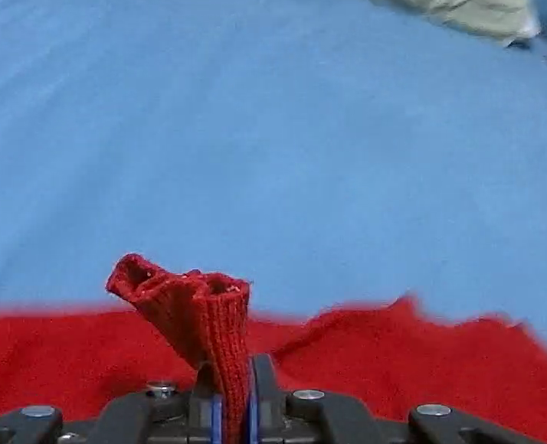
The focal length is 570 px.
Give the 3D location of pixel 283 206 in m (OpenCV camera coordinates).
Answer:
(0.006, -0.010, 0.348)

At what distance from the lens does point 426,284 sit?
1.071ft

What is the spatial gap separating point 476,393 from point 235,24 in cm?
48.1

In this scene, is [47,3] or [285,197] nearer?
[285,197]

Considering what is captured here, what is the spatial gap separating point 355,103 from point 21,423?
0.467 m

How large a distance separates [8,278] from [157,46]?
12.48 inches

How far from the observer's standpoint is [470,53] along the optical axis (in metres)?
0.815

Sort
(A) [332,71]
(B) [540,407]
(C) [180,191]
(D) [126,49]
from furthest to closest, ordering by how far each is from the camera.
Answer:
1. (A) [332,71]
2. (D) [126,49]
3. (C) [180,191]
4. (B) [540,407]

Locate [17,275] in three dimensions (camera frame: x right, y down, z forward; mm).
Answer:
(-118, 24, 242)

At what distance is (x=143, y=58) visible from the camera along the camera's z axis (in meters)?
0.464

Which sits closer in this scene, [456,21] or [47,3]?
[47,3]

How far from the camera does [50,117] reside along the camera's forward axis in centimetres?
35.3

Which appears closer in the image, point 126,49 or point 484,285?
point 484,285

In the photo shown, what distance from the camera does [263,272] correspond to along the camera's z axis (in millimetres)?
295

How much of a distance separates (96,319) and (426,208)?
25.8cm

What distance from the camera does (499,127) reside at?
587 mm

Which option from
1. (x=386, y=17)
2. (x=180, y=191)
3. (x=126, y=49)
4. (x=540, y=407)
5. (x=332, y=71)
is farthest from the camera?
(x=386, y=17)

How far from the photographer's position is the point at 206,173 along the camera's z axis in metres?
0.353

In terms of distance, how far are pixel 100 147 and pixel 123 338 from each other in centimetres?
16.2

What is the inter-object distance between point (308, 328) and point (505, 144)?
402 mm

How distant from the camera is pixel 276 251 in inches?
12.30

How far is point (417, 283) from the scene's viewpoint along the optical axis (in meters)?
0.325

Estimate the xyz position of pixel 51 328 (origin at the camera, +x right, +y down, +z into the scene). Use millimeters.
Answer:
(-91, 44, 217)
